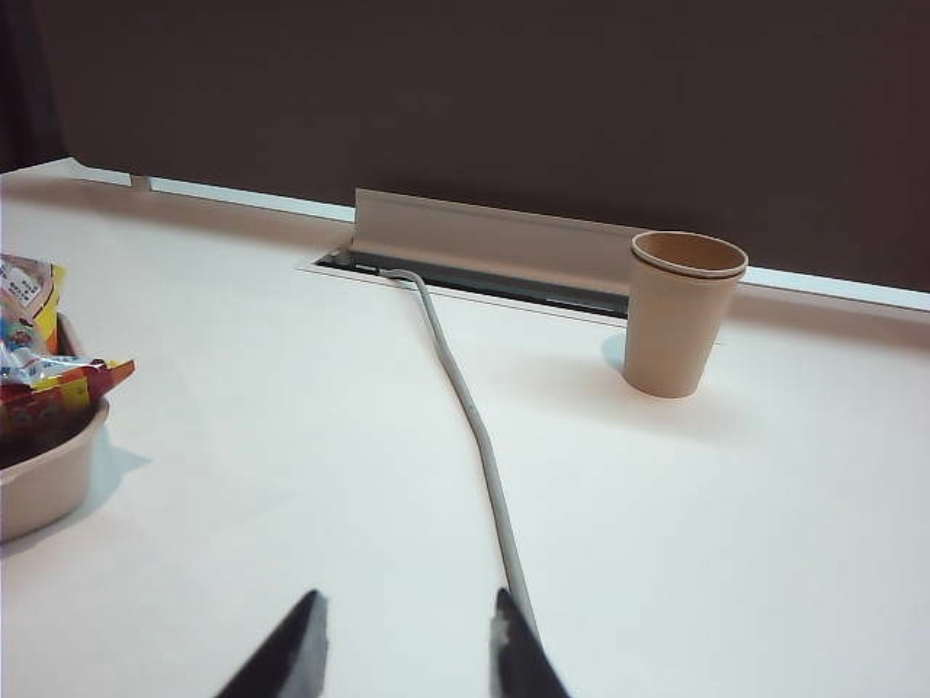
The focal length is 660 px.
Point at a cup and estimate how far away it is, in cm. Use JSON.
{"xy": [686, 272], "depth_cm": 40.8}
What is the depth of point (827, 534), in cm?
34.6
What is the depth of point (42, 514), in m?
0.308
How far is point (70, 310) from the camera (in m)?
0.524
